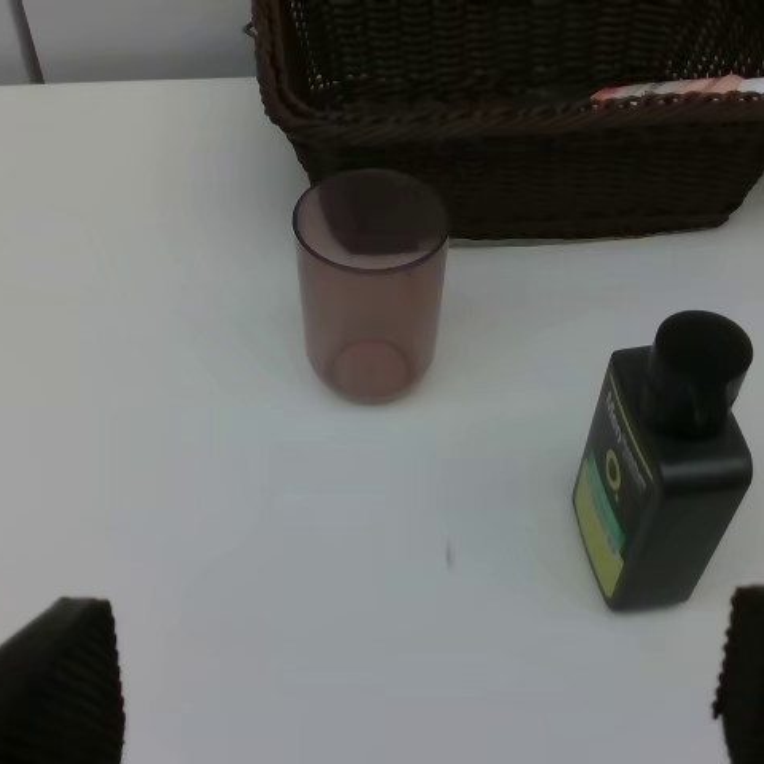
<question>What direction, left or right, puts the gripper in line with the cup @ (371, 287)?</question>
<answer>Compared with the jaws, the cup @ (371, 287) is off to the left.</answer>
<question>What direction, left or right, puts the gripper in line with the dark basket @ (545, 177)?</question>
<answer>Compared with the jaws, the dark basket @ (545, 177) is off to the right.</answer>
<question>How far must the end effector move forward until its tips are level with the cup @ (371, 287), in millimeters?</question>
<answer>Projected onto the approach axis, the distance from the fingertips to the cup @ (371, 287) comes to 286 millimeters.</answer>
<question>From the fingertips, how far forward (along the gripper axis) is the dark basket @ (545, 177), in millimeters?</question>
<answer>The dark basket @ (545, 177) lies ahead of the gripper tips, along the gripper axis, by 402 millimeters.</answer>
